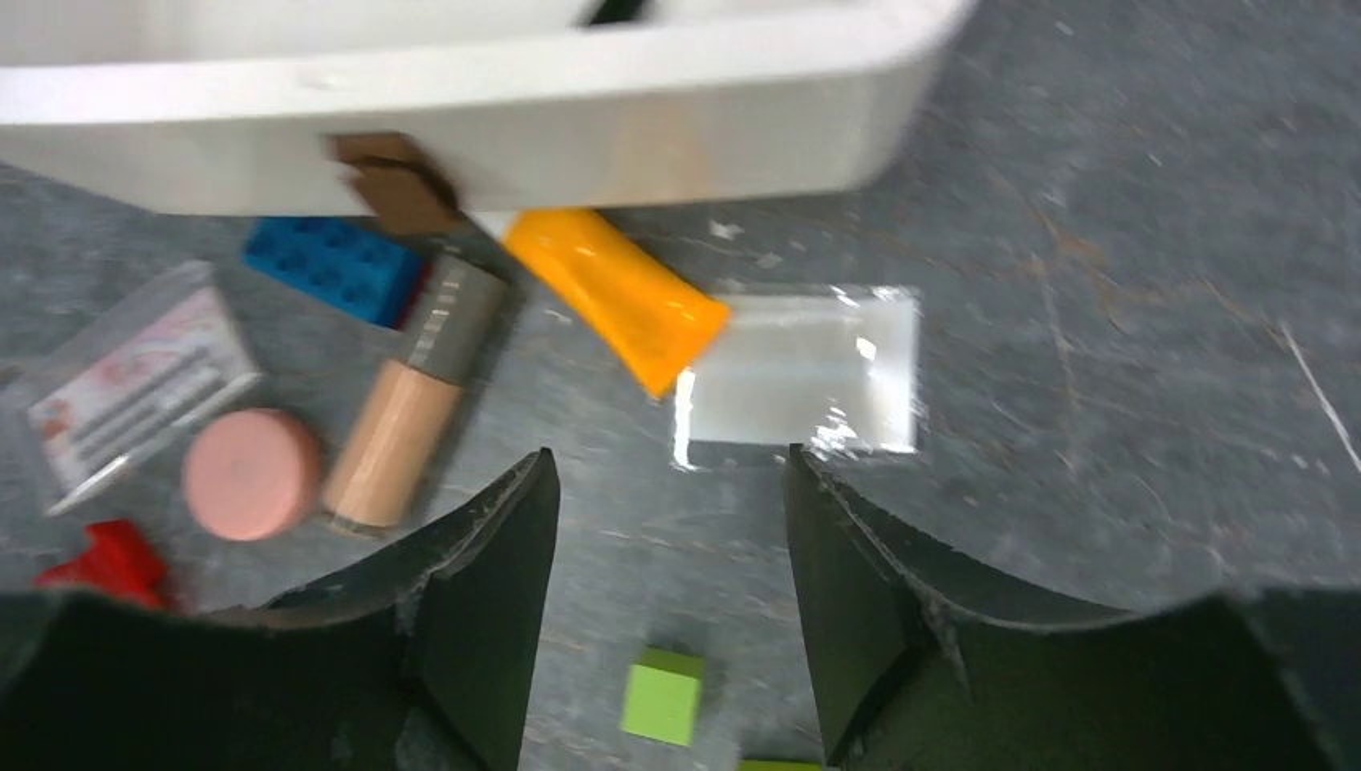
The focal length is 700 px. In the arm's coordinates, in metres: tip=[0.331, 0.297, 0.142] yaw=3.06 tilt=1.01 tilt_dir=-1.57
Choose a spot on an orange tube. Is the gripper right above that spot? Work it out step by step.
Orange tube: pixel (654, 317)
Spot straight below the gripper: (717, 468)
Error right in the image: about -0.023 m
Error up in the image: about 0.059 m
Image right, in the arm's axes = (cos(yaw), sin(yaw)) = (cos(3.06), sin(3.06)) = (-0.997, 0.082)
Image up, in the arm's axes = (-sin(yaw), cos(yaw)) = (-0.082, -0.997)
Move = error right * image right + error up * image up = -0.023 * (-0.997, 0.082) + 0.059 * (-0.082, -0.997) = (0.018, -0.061) m
New position = tip + move = (0.331, 0.297) + (0.018, -0.061) = (0.349, 0.236) m
Length of the move = sqrt(0.018^2 + (-0.061)^2) = 0.064 m
Lined up (within 0.02 m)? 0.064 >= 0.02, so no
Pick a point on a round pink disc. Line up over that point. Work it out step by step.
Round pink disc: pixel (252, 461)
Spot straight below the gripper: (717, 468)
Error right in the image: about -0.193 m
Error up in the image: about 0.003 m
Image right, in the arm's axes = (cos(yaw), sin(yaw)) = (cos(3.06), sin(3.06)) = (-0.997, 0.082)
Image up, in the arm's axes = (-sin(yaw), cos(yaw)) = (-0.082, -0.997)
Move = error right * image right + error up * image up = -0.193 * (-0.997, 0.082) + 0.003 * (-0.082, -0.997) = (0.192, -0.019) m
New position = tip + move = (0.331, 0.297) + (0.192, -0.019) = (0.523, 0.278) m
Length of the move = sqrt(0.192^2 + (-0.019)^2) = 0.193 m
Already lined up (within 0.02 m)? 0.193 >= 0.02, so no
